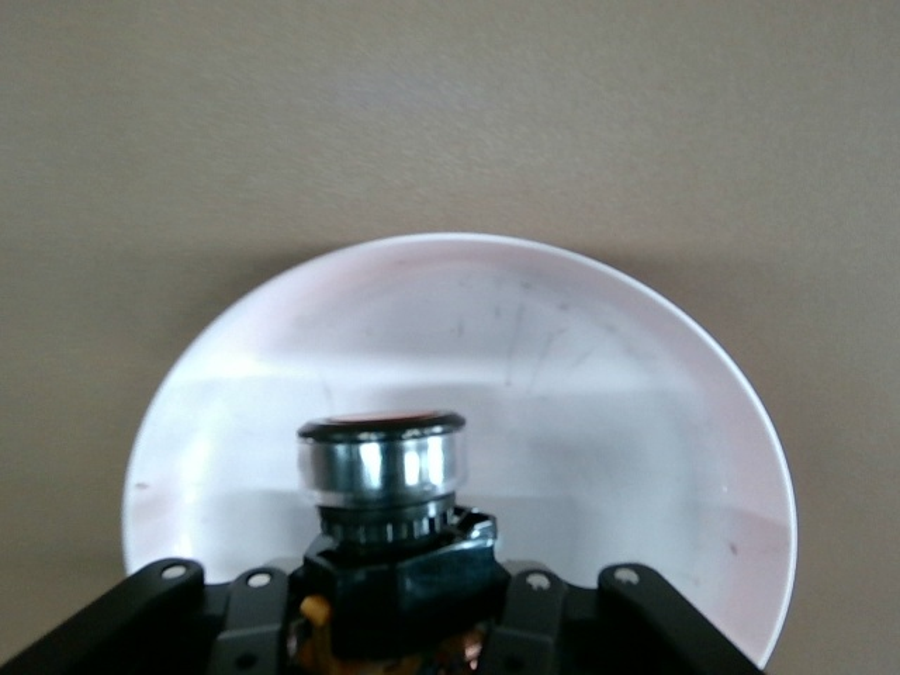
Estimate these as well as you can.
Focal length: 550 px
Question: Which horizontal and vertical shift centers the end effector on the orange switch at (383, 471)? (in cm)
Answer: 0.4cm to the left and 4.0cm up.

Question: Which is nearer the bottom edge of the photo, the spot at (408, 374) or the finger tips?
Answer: The finger tips are closer to the bottom edge than the spot at (408, 374).

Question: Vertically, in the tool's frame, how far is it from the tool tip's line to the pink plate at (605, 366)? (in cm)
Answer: It's 5.4cm up.

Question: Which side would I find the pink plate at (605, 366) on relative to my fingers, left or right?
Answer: It's right for the pink plate at (605, 366).

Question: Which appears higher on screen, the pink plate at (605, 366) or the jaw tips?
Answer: The pink plate at (605, 366) is higher in the camera image.

